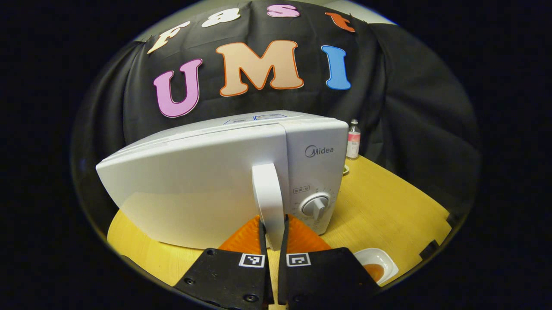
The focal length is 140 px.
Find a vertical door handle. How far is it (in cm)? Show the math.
Pixel: (269, 193)
Opposite edges: (257, 209), (283, 204)
Apparent size = sqrt((283 - 257)^2 + (209 - 204)^2) = 26 px
Actual size ≈ 2.1 cm
Distance from the camera = focal length * actual size / apparent size = 140 * 2.1 / 26 = 11.3 cm
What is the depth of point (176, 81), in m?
0.440
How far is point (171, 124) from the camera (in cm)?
52.5
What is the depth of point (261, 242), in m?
0.087
